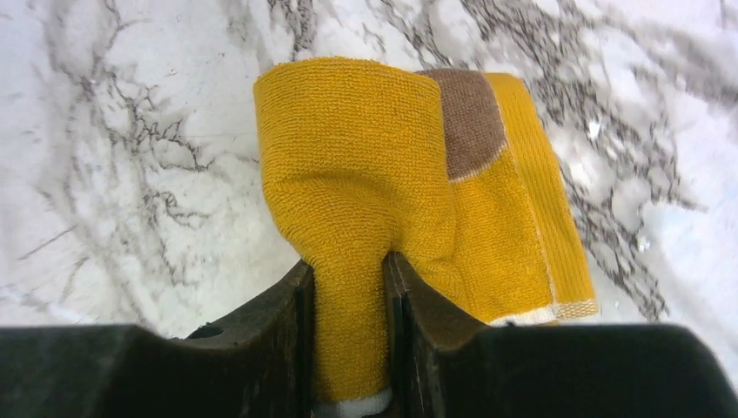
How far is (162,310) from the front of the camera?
0.174 m

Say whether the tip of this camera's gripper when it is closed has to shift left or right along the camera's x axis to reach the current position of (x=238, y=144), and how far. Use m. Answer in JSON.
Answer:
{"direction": "left", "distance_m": 0.059}

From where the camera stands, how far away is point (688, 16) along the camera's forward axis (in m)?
0.179

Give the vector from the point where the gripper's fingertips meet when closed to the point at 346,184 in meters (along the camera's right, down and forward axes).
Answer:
(-0.001, -0.027, -0.025)

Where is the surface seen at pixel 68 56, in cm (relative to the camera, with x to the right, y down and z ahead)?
(-16.3, -8.3, 20.0)

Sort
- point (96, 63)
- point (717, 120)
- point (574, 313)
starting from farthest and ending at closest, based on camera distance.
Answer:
point (96, 63) → point (717, 120) → point (574, 313)

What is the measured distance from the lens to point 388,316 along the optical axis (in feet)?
0.368

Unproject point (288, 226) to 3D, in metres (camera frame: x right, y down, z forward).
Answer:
(-0.027, 0.005, 0.122)

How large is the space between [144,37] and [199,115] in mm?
57

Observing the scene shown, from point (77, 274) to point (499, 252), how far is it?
0.196 meters

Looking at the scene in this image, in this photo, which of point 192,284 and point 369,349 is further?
point 192,284

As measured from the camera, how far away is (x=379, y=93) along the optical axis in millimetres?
126

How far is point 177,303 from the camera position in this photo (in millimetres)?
174

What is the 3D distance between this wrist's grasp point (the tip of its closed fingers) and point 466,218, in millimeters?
47

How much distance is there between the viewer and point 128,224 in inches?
7.18

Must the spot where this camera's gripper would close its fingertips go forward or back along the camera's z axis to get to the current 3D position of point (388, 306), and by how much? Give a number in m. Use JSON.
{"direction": "back", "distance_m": 0.039}

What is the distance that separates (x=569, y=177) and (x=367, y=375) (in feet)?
0.413

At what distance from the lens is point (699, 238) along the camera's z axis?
16.3 cm

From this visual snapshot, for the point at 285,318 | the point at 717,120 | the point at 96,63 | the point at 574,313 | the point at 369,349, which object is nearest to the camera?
the point at 285,318

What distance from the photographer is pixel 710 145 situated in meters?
0.169

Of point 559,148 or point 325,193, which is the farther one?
point 559,148

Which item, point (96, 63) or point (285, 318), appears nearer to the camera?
point (285, 318)

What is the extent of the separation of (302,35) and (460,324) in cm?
17.0

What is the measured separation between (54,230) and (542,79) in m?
0.249

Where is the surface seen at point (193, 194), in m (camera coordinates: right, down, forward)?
(-0.086, -0.008, 0.182)

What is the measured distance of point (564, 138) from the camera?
0.174m
